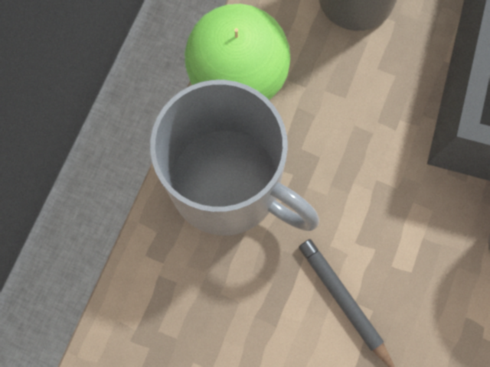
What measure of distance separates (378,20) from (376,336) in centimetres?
24.8

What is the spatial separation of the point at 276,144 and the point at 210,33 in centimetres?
9.3

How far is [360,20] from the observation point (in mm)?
507

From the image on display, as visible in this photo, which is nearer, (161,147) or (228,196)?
(161,147)

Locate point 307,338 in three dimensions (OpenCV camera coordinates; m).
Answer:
(0.046, 0.115, 0.476)

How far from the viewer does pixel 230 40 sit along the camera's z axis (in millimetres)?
450

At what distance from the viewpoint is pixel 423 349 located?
1.555ft

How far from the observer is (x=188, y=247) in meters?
0.492

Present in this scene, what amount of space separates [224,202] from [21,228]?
0.823m

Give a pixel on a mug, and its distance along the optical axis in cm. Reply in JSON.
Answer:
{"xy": [226, 159], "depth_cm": 50.3}

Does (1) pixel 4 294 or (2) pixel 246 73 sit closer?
(2) pixel 246 73

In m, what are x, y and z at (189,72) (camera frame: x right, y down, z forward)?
(-0.041, -0.083, 0.474)

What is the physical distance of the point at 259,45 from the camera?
45.2 cm

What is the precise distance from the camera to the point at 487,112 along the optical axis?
51.2 cm

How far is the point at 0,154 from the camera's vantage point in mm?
1017

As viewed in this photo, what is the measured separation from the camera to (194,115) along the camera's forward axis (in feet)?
1.493

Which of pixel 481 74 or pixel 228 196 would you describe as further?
pixel 228 196

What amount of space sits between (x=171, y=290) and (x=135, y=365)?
0.060 meters
